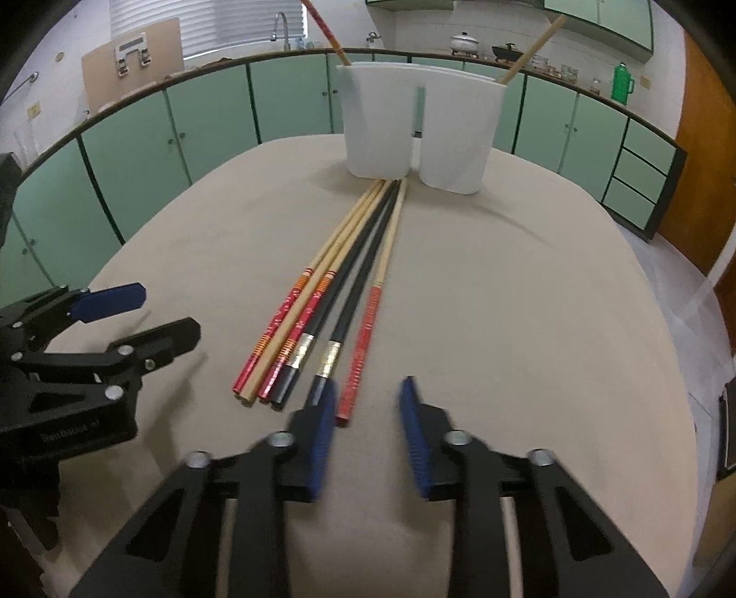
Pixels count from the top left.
- For my depth test, please say which of the spot at pixel (610, 324) and the spot at pixel (227, 485) is the farther object.
- the spot at pixel (610, 324)
- How much farther off is the holder at (457, 134) than the red-handled chopstick at (363, 349)? Use centimeters.
- 7 cm
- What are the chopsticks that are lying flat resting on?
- They are resting on the pale tabletop.
- How far away from the viewer does the spot at pixel (377, 512) sit? Use centimeters.
- 9 cm
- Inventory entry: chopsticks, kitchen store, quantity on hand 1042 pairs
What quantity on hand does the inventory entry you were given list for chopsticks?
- 1042 pairs
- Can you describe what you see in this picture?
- Several chopsticks, some with red ends and some black, lie on a pale table in front of two white containers, with robot grippers in the foreground and green kitchen cabinets behind.
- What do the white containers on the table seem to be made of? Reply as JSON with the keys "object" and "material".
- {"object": "white containers", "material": "plastic"}
